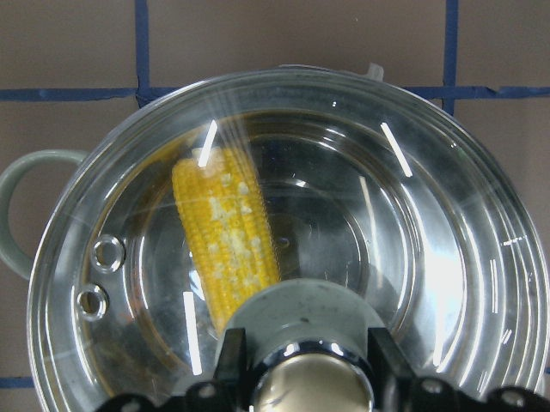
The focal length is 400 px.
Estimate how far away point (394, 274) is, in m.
0.254
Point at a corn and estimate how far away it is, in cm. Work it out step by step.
Pixel: (225, 236)
Edges: (189, 248), (268, 226)
Size in pixels = sqrt((268 - 189)^2 + (248 - 226)^2) = 82 px
True size: about 4.9 cm
Distance from the camera = focal length * true size / size in pixels = 400 * 4.9 / 82 = 23.9 cm
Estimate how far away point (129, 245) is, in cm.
22.2
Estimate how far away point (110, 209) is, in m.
0.202
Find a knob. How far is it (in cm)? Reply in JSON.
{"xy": [305, 378], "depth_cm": 12.6}
